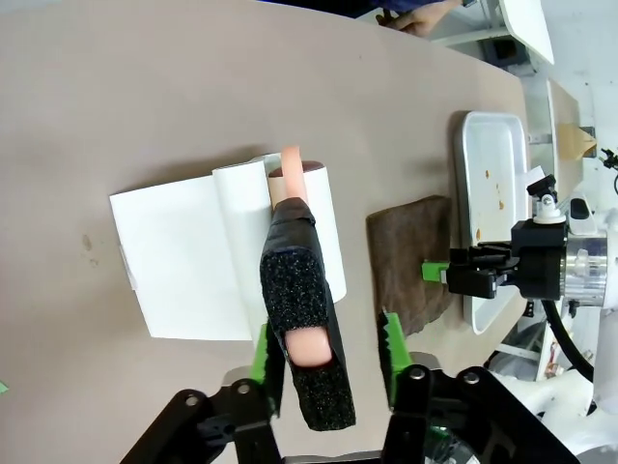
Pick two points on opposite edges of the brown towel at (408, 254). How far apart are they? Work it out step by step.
True span: about 16.1 cm
Edge pixels: (408, 204), (410, 334)
Span in pixels = sqrt((410 - 408)^2 + (334 - 204)^2) = 130 px
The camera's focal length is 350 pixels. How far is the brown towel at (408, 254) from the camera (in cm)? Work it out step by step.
Depth = focal length * true span / span in pixels = 350 * 16.1 / 130 = 43.3 cm
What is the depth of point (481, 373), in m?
0.097
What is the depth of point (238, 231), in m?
0.167
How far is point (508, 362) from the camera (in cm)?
218.6
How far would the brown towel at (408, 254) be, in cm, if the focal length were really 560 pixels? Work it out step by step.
Depth = focal length * true span / span in pixels = 560 * 16.1 / 130 = 69.4 cm
